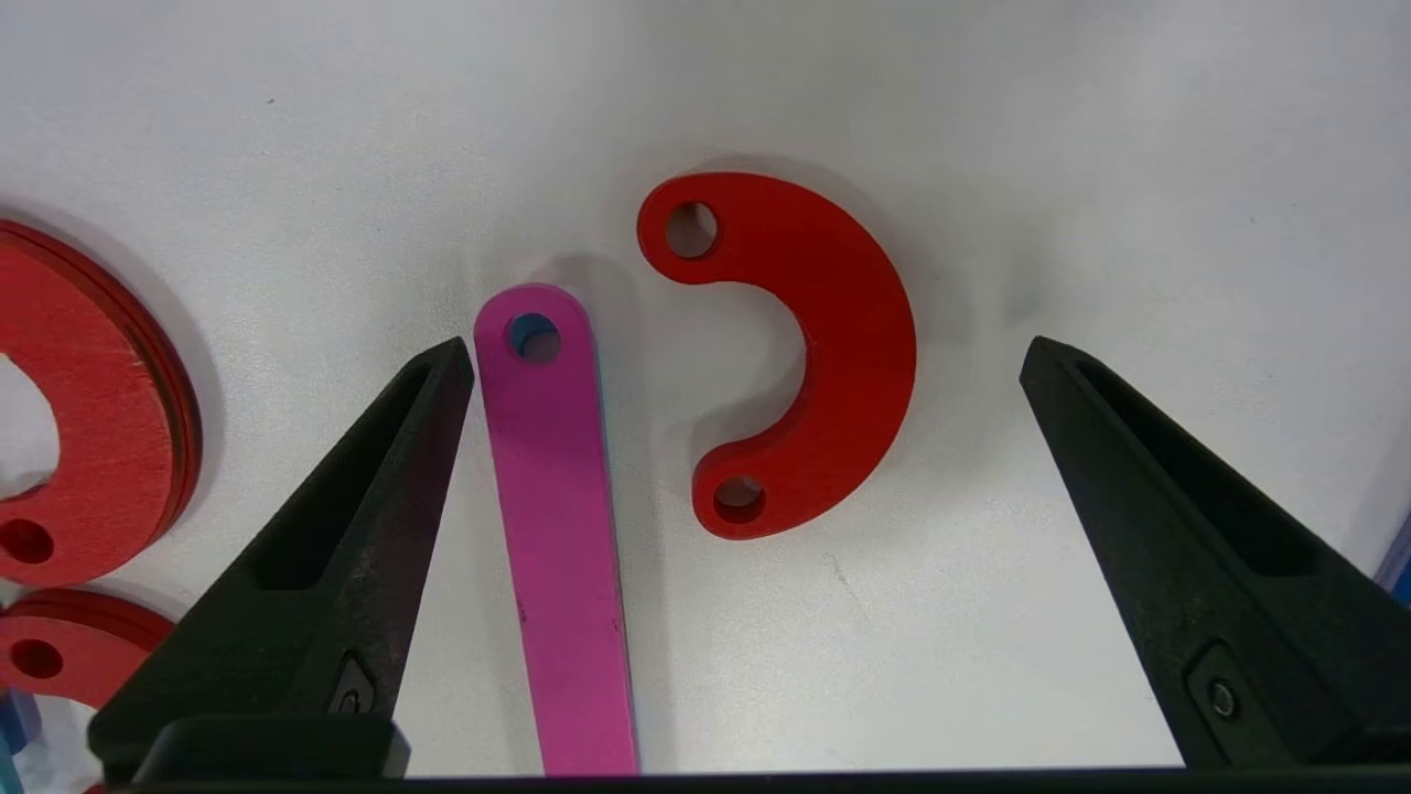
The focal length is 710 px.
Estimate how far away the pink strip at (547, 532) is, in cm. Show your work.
Actual span ≈ 2.0 cm
Opposite edges: (505, 537), (614, 525)
Span in pixels = √((614 − 505)² + (537 − 525)²) = 110 px
Distance from the camera = focal length × actual span ÷ span in pixels = 710 × 2.0 ÷ 110 = 12.9 cm
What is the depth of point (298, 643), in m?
0.068
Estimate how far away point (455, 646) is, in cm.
15.1
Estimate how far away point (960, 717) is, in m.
0.159
